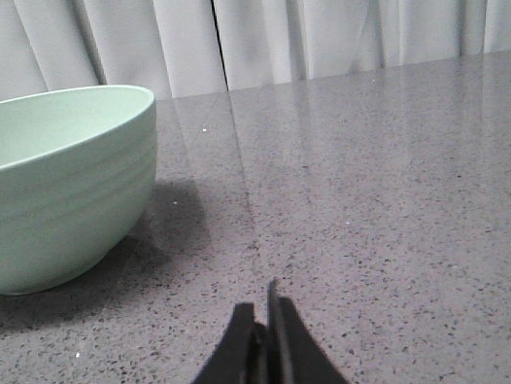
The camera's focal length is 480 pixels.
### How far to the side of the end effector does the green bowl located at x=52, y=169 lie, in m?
Left: 0.102 metres

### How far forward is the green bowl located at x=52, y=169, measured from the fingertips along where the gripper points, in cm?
Approximately 12.4 centimetres

